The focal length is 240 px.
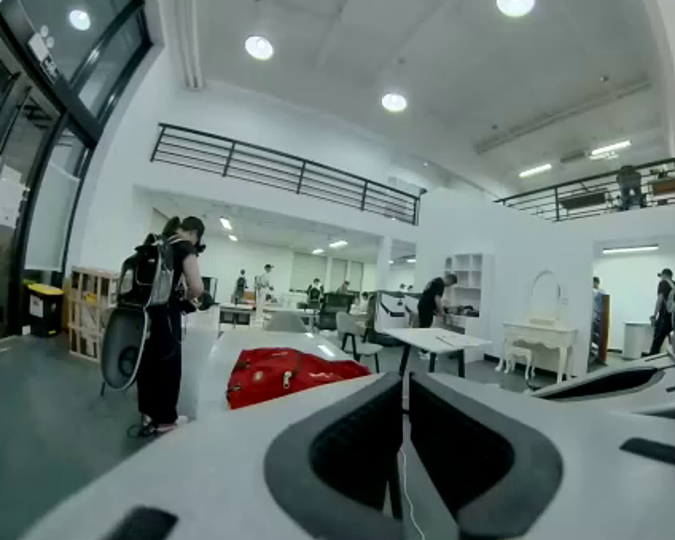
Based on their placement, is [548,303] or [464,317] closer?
[548,303]

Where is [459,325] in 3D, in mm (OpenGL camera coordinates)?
(1981, -966, -3596)

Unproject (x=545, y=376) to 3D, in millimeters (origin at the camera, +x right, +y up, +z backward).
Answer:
(2777, -1582, -2391)

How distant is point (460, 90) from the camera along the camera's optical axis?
13.934 ft

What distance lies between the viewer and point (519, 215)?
10.191 feet

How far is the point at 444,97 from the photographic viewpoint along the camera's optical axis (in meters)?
4.637

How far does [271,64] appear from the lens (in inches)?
167.25

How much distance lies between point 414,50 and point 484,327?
5593mm

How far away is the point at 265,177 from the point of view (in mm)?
4795

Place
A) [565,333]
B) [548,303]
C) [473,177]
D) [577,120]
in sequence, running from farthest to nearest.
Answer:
[473,177] → [577,120] → [548,303] → [565,333]

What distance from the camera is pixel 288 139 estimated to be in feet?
16.317

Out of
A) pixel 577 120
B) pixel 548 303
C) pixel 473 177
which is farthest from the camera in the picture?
pixel 473 177

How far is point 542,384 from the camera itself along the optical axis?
2190 mm

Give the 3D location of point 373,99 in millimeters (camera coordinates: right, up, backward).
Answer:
(685, 4226, -5148)

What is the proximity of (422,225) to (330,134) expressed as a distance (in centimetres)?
309.0

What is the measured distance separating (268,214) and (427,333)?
4016 millimetres

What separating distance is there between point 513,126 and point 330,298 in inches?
257.56

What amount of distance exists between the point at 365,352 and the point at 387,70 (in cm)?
564.1

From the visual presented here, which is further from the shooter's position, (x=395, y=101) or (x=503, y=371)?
(x=395, y=101)

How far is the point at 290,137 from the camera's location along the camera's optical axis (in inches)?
196.37

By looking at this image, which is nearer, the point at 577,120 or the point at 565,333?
the point at 565,333

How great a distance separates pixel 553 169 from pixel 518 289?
595.3cm

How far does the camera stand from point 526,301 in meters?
2.874
